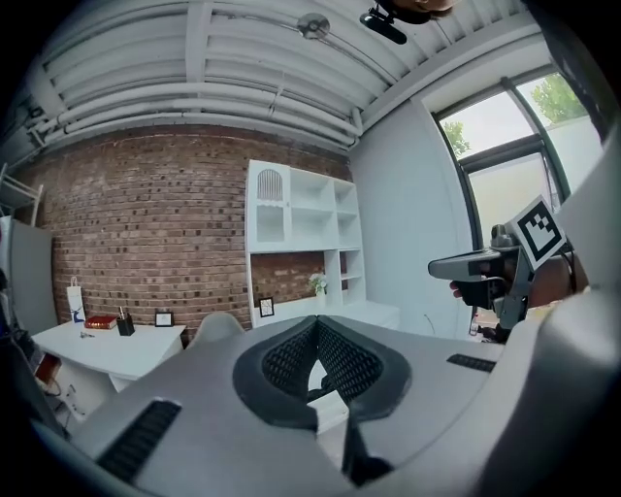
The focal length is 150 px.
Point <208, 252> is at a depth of 0.977 m.
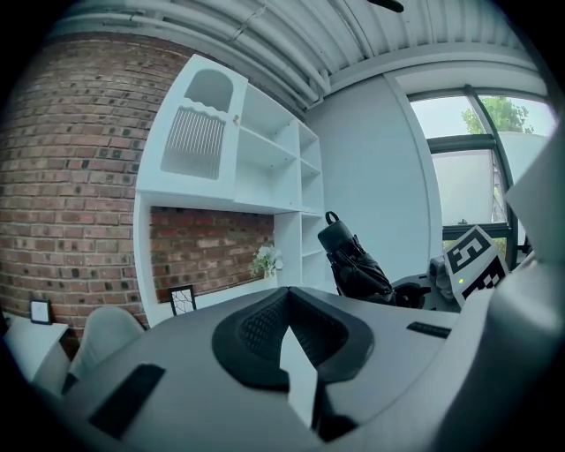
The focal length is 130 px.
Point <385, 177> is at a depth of 0.895 m.
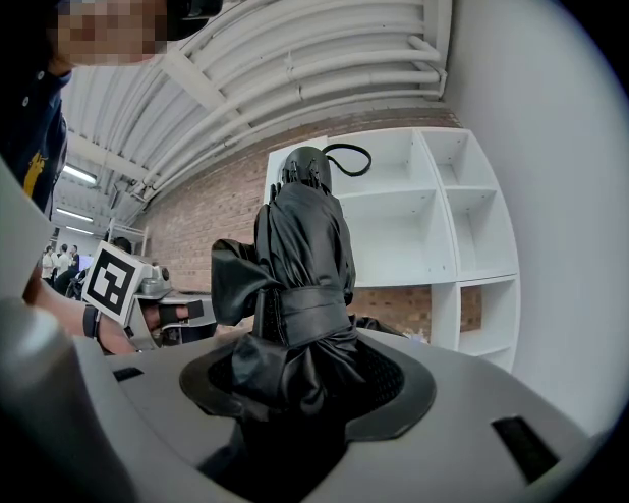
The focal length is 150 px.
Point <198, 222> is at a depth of 1.247 m.
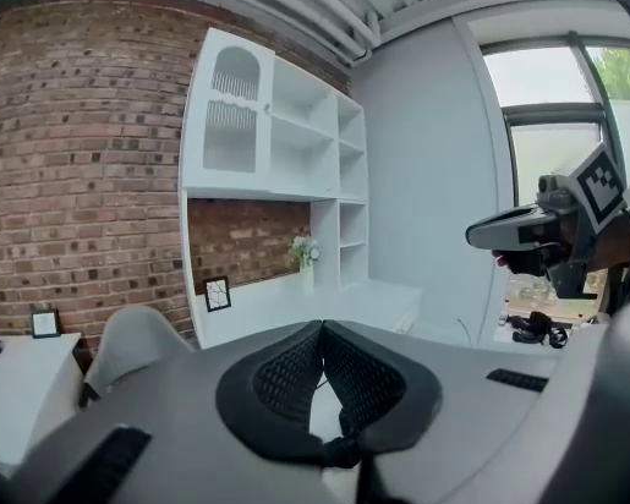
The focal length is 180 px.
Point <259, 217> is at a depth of 0.966 m.
